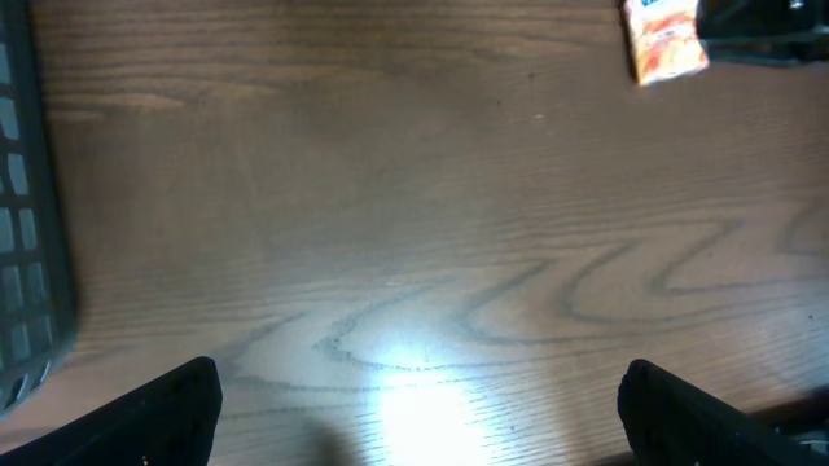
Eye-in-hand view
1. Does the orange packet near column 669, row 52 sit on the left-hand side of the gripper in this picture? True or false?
false
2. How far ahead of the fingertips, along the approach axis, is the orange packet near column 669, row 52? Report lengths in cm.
33.6
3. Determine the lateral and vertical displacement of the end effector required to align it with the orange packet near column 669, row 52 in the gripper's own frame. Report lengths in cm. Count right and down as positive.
(22.5, -5.5)
